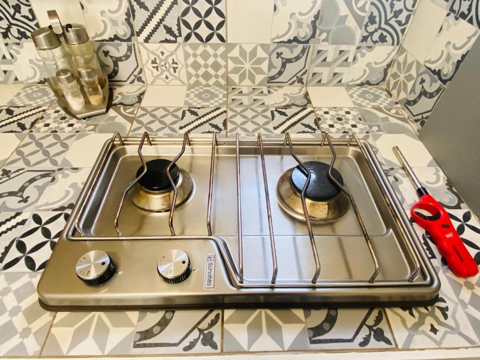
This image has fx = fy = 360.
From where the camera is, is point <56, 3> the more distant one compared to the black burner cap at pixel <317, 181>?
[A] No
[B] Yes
B
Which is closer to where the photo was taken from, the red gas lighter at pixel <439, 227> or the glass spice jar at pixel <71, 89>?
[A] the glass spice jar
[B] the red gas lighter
B
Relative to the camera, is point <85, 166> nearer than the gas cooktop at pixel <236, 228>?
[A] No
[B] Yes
A
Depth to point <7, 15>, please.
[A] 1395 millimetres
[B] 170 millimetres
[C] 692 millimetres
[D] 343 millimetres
C
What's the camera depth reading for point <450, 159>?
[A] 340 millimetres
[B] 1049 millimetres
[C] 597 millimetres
C
